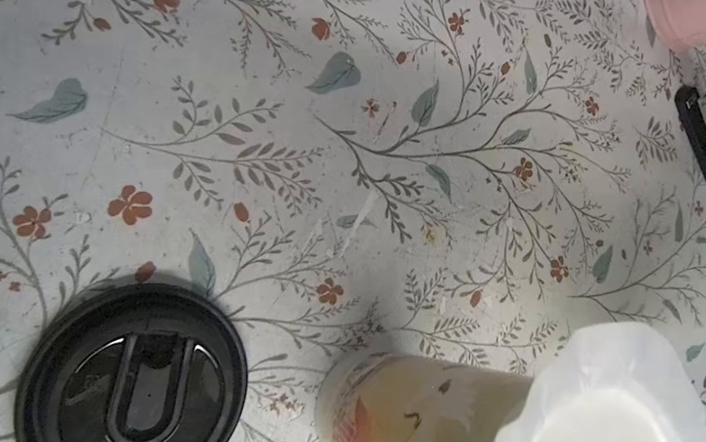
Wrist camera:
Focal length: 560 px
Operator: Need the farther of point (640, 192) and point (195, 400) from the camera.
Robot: The more distant is point (640, 192).
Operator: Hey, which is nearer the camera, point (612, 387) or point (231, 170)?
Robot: Point (612, 387).
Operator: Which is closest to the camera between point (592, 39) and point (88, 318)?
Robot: Pretty sure it's point (88, 318).
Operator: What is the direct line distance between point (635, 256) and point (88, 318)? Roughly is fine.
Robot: Around 383 millimeters, point to point.
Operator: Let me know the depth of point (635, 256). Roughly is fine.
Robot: Around 436 millimeters.
